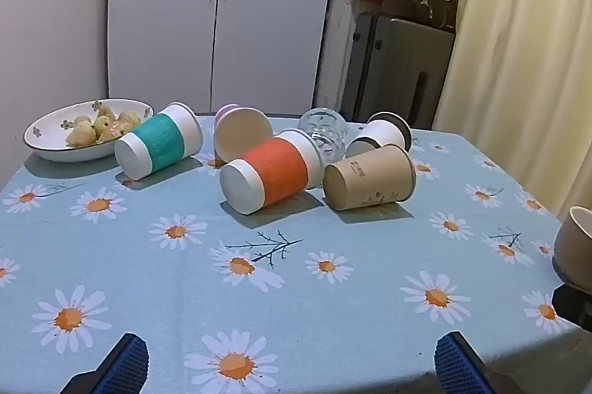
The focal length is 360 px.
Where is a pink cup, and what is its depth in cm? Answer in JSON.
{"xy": [241, 133], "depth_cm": 43.0}
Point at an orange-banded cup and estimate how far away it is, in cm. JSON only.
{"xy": [272, 170], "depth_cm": 34.7}
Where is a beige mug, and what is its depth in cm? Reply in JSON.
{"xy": [587, 249], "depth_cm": 30.5}
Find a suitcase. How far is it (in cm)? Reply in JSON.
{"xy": [398, 21], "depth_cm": 107.8}
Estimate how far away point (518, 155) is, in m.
1.06
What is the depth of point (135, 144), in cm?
36.4
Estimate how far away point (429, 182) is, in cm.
49.2
